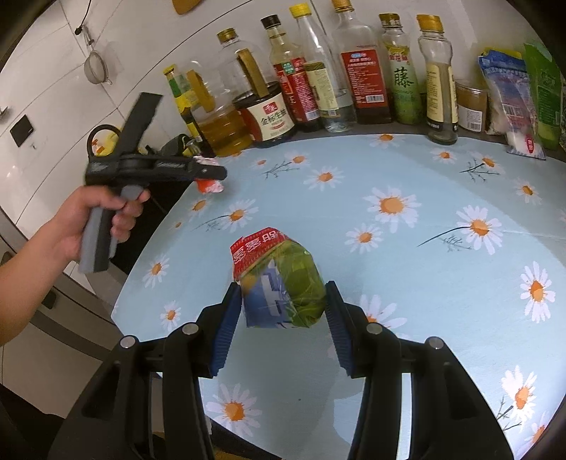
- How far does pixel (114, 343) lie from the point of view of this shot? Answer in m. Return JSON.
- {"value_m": 0.642}
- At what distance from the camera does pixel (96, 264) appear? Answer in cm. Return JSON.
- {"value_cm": 18.1}
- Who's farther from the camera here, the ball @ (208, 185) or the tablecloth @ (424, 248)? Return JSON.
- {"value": "ball"}
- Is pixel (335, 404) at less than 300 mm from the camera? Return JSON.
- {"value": true}
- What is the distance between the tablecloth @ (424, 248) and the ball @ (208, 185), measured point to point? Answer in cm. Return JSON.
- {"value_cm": 25.7}
